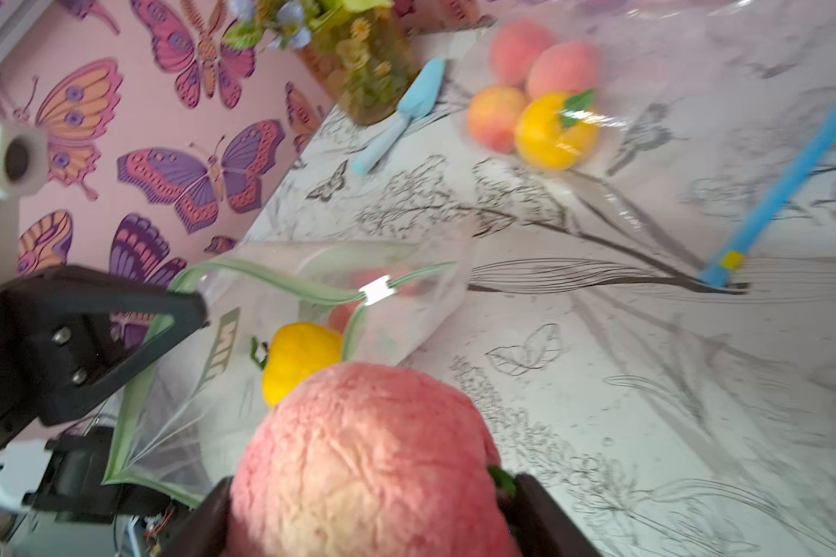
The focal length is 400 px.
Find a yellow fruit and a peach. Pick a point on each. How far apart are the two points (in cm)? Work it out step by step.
Yellow fruit: at (552, 146), depth ≈ 36.9 cm
Peach: at (497, 105), depth ≈ 41.2 cm
Offset in the image plane ≈ 6.5 cm
Depth offset = 41.2 - 36.9 = 4.3 cm
Distance = sqrt(offset in the image plane^2 + depth offset^2) = sqrt(6.5^2 + 4.3^2) = 7.8 cm
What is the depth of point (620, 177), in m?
0.372
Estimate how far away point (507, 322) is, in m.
0.370
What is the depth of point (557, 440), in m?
0.306
